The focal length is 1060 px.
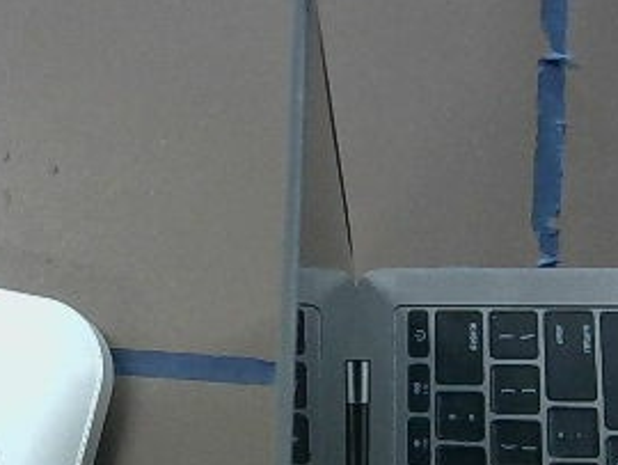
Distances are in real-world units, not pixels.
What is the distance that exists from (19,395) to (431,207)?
165mm

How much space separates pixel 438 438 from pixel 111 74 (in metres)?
0.192

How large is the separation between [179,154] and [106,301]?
64 mm

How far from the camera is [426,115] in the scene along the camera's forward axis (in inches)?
16.20

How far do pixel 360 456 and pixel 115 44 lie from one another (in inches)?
7.55

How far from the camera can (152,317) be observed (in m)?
0.395

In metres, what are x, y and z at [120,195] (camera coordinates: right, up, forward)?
(-0.073, 0.014, 0.411)

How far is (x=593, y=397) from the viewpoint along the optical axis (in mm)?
369

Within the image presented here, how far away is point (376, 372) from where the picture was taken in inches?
14.88

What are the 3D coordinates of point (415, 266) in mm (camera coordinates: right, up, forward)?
(39, -13, 393)

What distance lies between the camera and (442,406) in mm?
372

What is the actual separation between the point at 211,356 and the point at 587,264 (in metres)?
0.138

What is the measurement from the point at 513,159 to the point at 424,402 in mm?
97

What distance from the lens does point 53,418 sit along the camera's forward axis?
369mm

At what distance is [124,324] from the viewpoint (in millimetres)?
394

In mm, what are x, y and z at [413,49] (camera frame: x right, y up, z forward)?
(39, 70, 420)

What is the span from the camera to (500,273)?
1.267 ft

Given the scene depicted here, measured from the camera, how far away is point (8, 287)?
1.320 ft
